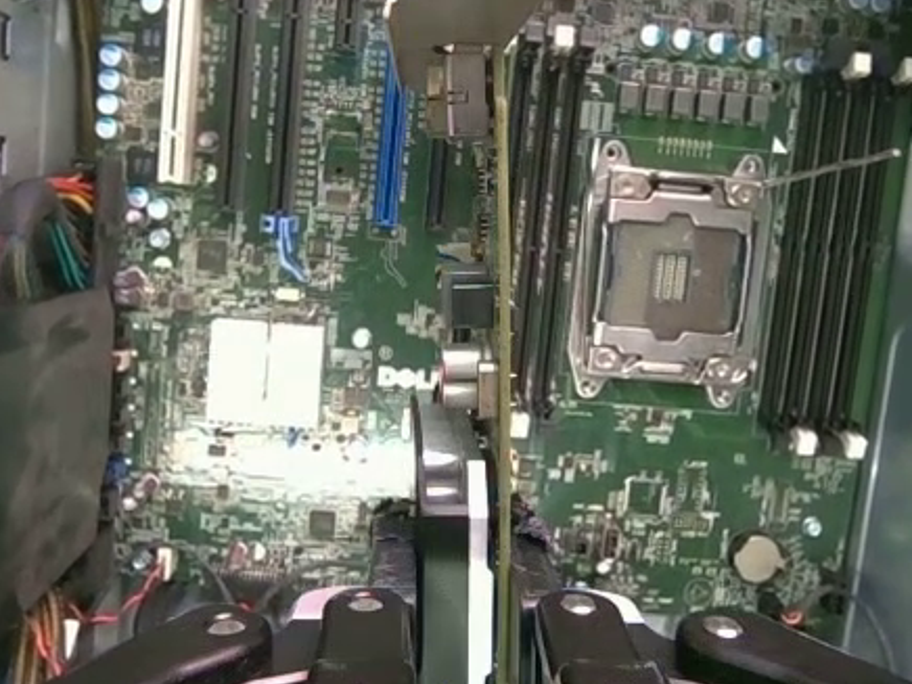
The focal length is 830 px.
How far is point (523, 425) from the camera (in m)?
0.32
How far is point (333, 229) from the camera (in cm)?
32.5
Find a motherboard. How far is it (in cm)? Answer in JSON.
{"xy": [722, 63], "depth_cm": 32.2}
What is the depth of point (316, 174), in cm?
32.2
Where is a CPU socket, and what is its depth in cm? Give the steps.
Position in the image: (666, 247)
Opposite edges: (659, 379), (675, 172)
Size in the image = √((675 - 659)² + (379 - 172)²) = 208 px
True size ≈ 8.2 cm
Depth = focal length × true size / size in the image = 830 × 8.2 / 208 = 32.7 cm
